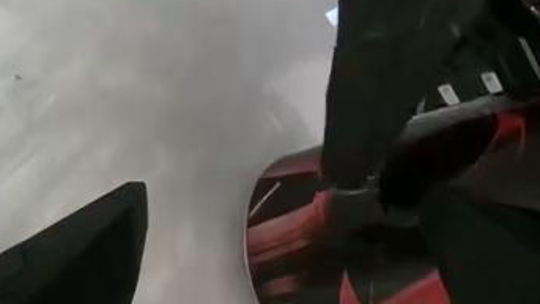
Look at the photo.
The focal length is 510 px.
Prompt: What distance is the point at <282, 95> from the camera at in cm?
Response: The photo places the point at <282, 95> at a depth of 20.2 cm.

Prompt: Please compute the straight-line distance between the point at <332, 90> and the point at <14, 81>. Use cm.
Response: The distance separating the point at <332, 90> and the point at <14, 81> is roughly 7.7 cm.

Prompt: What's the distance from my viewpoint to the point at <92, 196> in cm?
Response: The distance between the lens and the point at <92, 196> is 12.6 cm.

